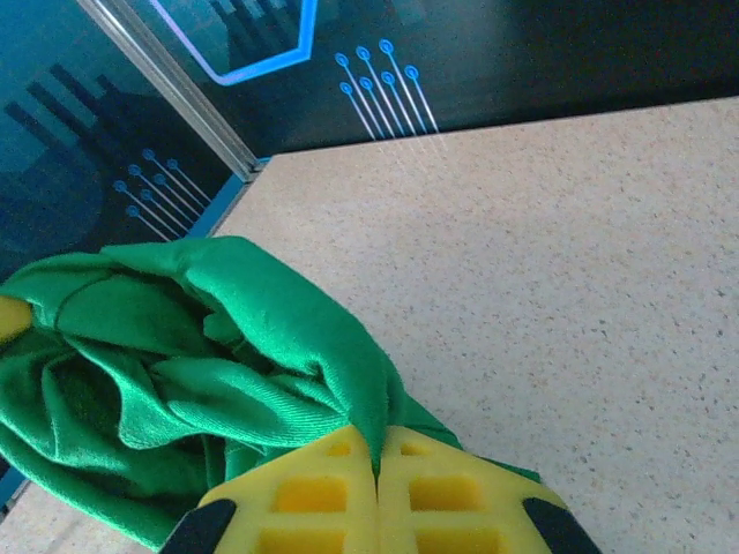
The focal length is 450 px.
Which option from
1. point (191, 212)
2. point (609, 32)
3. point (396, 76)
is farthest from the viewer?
point (191, 212)

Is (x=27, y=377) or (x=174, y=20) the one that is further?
(x=174, y=20)

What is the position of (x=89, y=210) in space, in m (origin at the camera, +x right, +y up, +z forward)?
(-0.437, 0.110, 0.695)

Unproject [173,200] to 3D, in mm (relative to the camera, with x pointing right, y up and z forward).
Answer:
(-350, 144, 797)

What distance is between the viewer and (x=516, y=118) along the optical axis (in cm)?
54.6

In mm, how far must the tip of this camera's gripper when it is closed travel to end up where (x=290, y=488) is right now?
26

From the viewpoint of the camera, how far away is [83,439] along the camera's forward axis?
0.613 ft

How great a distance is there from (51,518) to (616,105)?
0.781 m

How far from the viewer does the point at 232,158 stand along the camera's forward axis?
0.855m

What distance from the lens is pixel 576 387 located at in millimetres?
322

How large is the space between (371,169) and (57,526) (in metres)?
0.573

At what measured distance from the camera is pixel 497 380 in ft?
1.165

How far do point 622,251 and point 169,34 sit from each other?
712 mm

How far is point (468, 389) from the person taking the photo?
1.189ft

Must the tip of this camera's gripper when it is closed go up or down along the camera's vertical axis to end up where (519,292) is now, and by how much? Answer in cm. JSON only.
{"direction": "up", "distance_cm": 2.5}

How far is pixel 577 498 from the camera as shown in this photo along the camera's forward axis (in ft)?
0.924

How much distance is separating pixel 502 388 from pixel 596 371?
0.068 m

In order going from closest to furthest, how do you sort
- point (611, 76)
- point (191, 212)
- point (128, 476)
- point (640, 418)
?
point (128, 476)
point (640, 418)
point (611, 76)
point (191, 212)

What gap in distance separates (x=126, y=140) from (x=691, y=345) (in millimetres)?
795

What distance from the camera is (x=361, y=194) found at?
60.4 centimetres

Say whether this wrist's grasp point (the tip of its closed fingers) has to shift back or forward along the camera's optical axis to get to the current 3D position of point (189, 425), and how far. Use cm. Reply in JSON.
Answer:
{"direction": "forward", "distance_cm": 5.2}

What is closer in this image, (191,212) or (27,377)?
(27,377)

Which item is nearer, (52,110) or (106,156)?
(52,110)

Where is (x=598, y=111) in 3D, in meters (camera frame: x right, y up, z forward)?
(0.250, 0.187, 0.492)

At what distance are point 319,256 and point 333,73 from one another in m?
0.259

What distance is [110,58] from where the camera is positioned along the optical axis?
69.7 cm

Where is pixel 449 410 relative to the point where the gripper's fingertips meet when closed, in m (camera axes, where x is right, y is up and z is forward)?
(0.061, -0.068, 0.266)
